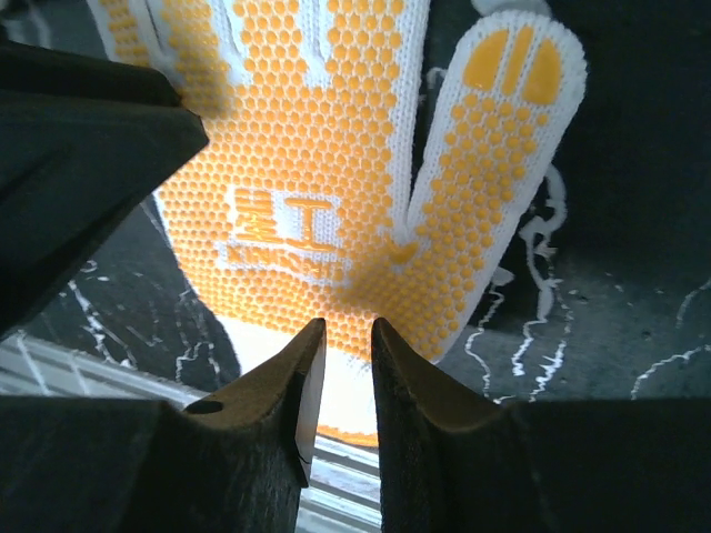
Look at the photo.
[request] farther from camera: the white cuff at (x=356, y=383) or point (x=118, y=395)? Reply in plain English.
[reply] point (x=118, y=395)
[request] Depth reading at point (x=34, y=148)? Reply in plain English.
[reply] Approximately 10.2 centimetres.
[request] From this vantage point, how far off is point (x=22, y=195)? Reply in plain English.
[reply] It's about 10.5 centimetres away.
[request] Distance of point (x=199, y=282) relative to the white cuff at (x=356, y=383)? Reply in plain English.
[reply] Looks like 7.4 centimetres.
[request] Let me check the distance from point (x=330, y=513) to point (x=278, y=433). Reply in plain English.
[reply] roughly 23.2 centimetres
